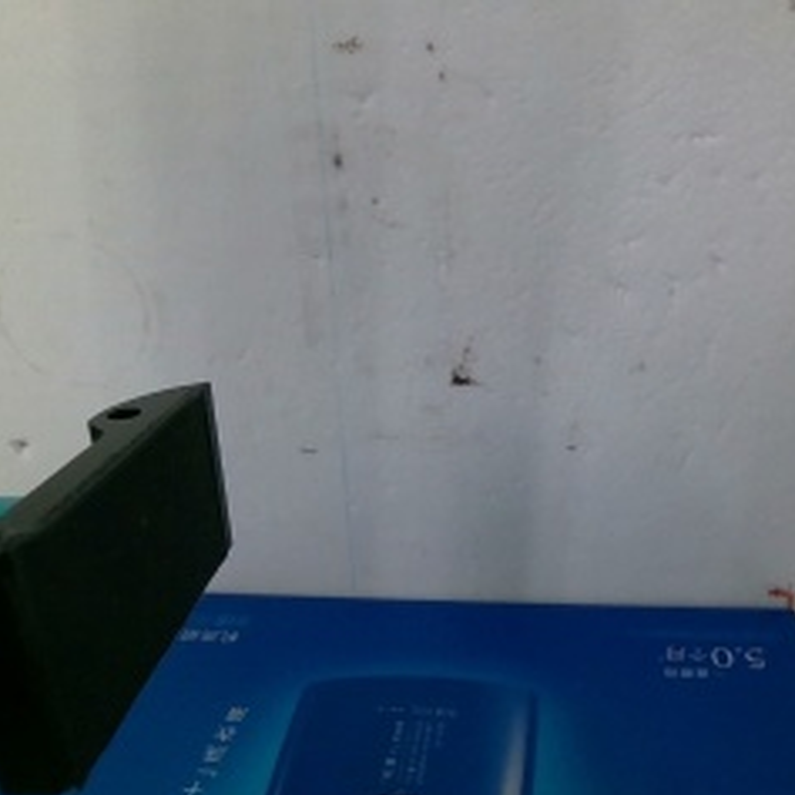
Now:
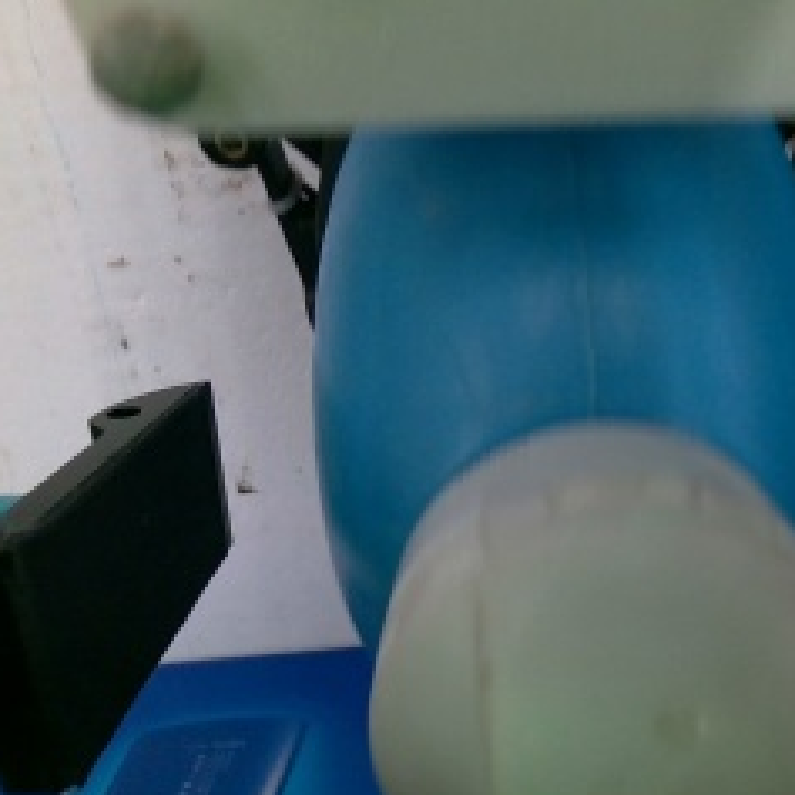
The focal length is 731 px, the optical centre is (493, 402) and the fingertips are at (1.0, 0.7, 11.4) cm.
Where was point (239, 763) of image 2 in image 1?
[456, 737]
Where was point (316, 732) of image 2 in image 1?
[551, 709]
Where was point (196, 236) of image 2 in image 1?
[460, 15]
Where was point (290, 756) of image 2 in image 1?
[527, 734]
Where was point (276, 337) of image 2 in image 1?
[542, 172]
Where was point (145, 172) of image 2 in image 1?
out of view
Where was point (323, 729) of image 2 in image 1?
[558, 706]
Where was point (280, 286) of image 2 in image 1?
[559, 100]
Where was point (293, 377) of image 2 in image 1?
[554, 231]
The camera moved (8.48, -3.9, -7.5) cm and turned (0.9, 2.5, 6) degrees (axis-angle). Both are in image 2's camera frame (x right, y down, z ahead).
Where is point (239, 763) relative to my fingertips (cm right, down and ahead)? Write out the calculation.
Same point in image 1: (456, 737)
Lens distortion: small
Without the rotation = (456, 737) rotated by (-0.9, -2.5, -6) degrees = (460, 755)
Disparity in x = 460 - 239 = 221 px
Pixels from centre = 460 - 493 = -33 px
Depth = (focal length * move right - pixels from centre * move ahead) / disparity = (731 * 8.48 - (-33) * (-7.5)) / 221 = (6198.88 - 247.5) / 221 = 5951.38 / 221 = 26.9 cm
Right of the camera = (x - centre x) * depth / focal length = (239 - 493) * 26.9 / 731 = -9.3 cm
Down from the camera = (y - centre y) * depth / focal length = (763 - 402) * 26.9 / 731 = 13.3 cm
Offset = (right, down, depth) - fingertips = (-9.3, 13.3, 26.9) - (1.0, 0.7, 11.4) = (-10.3, 12.6, 15.5) cm
Between the fingers? no
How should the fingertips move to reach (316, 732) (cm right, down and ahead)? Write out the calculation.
Same point in image 1: (551, 709)
Lens distortion: small
Without the rotation = (551, 709) rotated by (-0.9, -2.5, -6) degrees = (552, 715)
Disparity in x = 552 - 316 = 236 px
Pixels from centre = 552 - 493 = 59 px
Depth = (focal length * move right - pixels from centre * move ahead) / disparity = (731 * 8.48 - 59 * (-7.5)) / 236 = (6198.88 - (-442.5)) / 236 = 6641.38 / 236 = 28.1 cm
Right of the camera = (x - centre x) * depth / focal length = (316 - 493) * 28.1 / 731 = -6.8 cm
Down from the camera = (y - centre y) * depth / focal length = (732 - 402) * 28.1 / 731 = 12.7 cm
Offset = (right, down, depth) - fingertips = (-6.8, 12.7, 28.1) - (1.0, 0.7, 11.4) = (-7.8, 12.0, 16.7) cm
Between the fingers? no
